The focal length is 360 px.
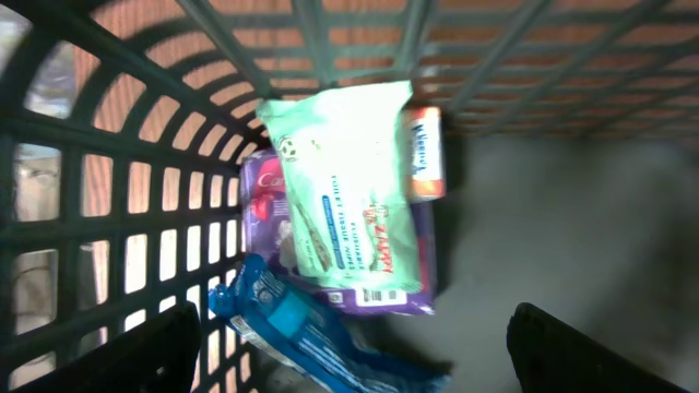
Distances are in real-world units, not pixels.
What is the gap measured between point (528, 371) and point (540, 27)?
11.1cm

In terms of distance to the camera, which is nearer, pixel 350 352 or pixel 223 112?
pixel 223 112

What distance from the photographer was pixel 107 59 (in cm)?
12.0

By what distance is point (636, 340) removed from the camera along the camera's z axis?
0.282 m

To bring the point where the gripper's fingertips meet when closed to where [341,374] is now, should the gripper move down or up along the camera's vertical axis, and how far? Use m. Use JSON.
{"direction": "down", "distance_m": 0.081}

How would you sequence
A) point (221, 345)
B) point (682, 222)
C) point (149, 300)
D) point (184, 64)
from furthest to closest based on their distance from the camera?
point (682, 222), point (221, 345), point (149, 300), point (184, 64)

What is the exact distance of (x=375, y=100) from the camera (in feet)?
0.576

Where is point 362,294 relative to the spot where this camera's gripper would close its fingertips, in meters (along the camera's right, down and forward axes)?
(0.007, 0.031, 0.142)

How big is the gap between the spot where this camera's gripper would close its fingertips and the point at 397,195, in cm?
10.5

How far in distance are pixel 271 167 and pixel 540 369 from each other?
0.193 m

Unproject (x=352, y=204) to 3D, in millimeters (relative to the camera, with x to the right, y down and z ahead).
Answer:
(0, 4, 190)

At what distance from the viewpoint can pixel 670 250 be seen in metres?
0.282

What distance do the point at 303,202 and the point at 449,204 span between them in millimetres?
141

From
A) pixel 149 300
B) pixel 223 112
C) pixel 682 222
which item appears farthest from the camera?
pixel 682 222

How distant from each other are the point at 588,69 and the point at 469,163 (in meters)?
0.134

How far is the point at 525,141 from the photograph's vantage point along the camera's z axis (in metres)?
0.283

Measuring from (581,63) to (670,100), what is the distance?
8.9 centimetres

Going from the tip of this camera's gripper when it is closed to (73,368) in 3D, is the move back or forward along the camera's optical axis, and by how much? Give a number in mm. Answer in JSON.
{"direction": "back", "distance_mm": 33}

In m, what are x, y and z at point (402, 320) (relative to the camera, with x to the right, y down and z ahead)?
(0.041, 0.101, 0.290)

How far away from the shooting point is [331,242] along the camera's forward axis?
20.2 centimetres

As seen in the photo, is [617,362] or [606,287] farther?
[606,287]

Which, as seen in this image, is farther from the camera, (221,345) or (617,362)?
(221,345)

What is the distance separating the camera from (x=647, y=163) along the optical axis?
281 millimetres

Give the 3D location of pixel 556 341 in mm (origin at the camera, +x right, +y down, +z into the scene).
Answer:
(43, 30, 74)

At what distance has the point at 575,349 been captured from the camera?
0.225 feet

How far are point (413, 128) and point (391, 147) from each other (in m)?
0.034

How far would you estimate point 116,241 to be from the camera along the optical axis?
14.5 cm
